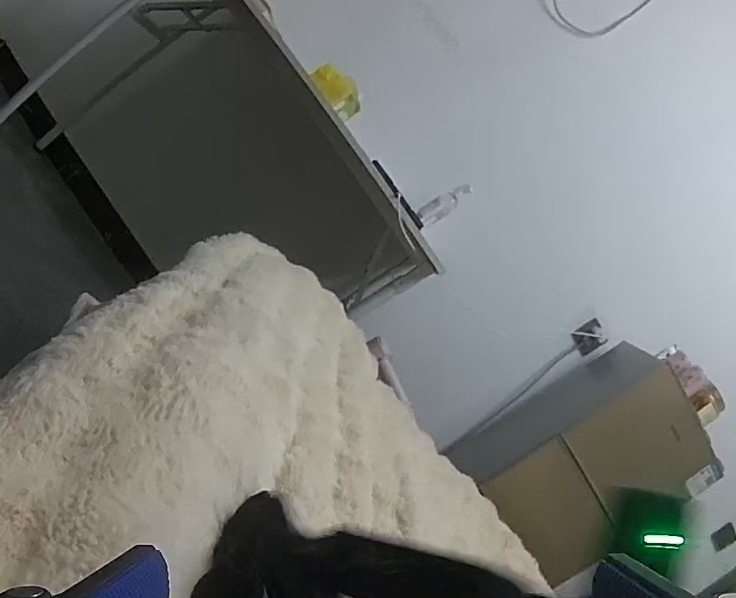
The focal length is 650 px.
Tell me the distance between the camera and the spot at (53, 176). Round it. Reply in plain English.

From where the picture was taken, the spot at (53, 176) is about 178 cm away.

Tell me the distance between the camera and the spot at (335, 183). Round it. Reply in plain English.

From where the picture was taken, the spot at (335, 183) is about 185 cm away.

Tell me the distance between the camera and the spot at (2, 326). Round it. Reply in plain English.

From where the picture was taken, the spot at (2, 326) is about 115 cm away.

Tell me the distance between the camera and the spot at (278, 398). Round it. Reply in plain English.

From where the picture was taken, the spot at (278, 398) is about 50 cm away.

